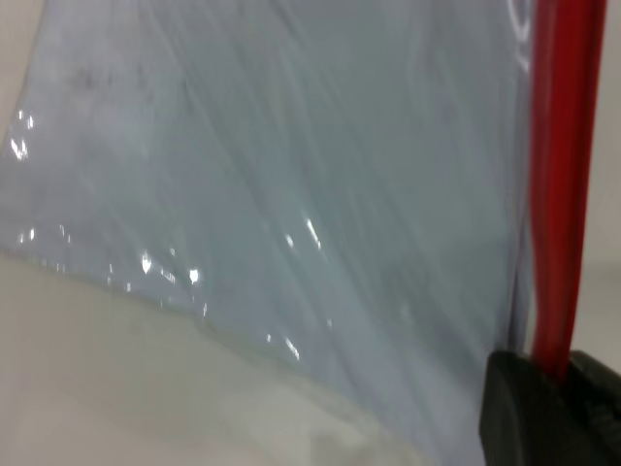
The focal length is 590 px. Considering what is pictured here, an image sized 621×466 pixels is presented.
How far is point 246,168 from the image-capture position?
20.9 centimetres

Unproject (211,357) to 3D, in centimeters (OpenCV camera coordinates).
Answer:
(-3.4, 4.3, 21.2)

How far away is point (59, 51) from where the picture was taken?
0.226 metres

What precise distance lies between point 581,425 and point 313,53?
0.144 m

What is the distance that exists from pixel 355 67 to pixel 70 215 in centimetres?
11.7

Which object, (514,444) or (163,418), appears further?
(163,418)

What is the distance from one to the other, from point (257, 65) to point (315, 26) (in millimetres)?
25

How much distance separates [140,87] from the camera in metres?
0.221

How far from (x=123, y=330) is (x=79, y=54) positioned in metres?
0.105

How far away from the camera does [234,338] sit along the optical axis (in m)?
0.211

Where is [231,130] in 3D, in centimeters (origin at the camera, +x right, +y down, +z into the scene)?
(-2.7, -3.9, 21.4)

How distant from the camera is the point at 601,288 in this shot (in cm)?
19.8

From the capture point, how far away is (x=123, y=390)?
21.6 cm

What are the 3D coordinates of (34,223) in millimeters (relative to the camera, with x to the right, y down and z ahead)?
(-101, -5, 223)

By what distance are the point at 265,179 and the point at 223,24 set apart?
6.1 cm

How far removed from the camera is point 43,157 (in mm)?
224

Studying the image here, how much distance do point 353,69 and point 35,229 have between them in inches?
5.16

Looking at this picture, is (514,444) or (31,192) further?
(31,192)

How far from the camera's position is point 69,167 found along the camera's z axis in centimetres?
22.3

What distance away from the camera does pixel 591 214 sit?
0.658 feet
